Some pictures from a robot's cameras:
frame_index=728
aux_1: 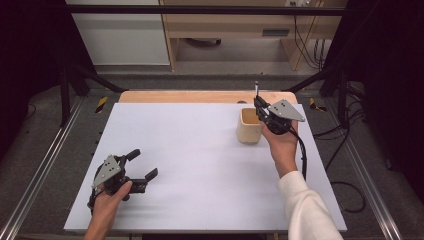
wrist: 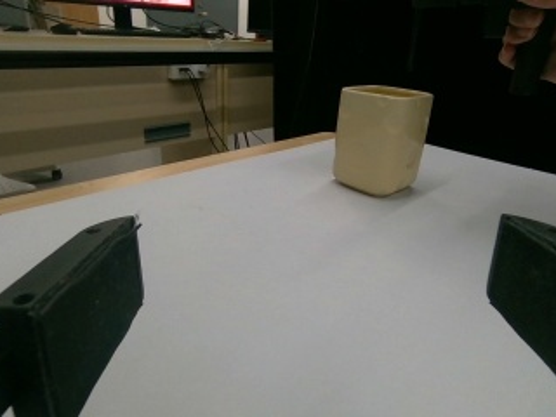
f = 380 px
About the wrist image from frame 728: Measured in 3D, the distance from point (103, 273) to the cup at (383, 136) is 35.8 centimetres.
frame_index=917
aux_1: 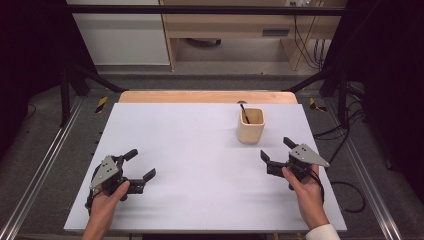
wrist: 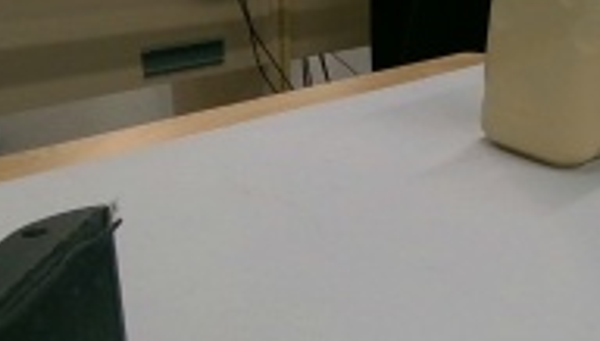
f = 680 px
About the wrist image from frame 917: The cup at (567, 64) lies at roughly 38.2 centimetres from the camera.
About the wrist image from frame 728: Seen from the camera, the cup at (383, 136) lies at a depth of 39.0 centimetres.
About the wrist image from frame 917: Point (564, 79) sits 38.6 centimetres from the camera.
